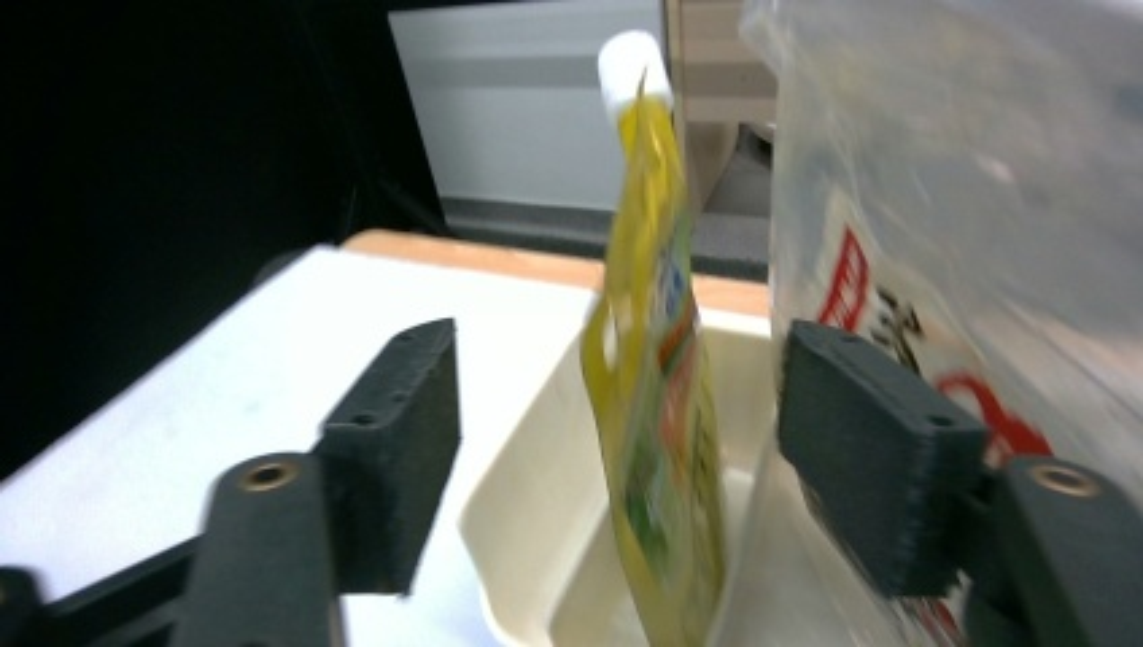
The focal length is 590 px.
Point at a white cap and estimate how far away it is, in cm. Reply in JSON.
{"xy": [629, 55], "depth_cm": 16.7}
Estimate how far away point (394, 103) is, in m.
1.330
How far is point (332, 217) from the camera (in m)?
1.603
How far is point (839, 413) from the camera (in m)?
0.082
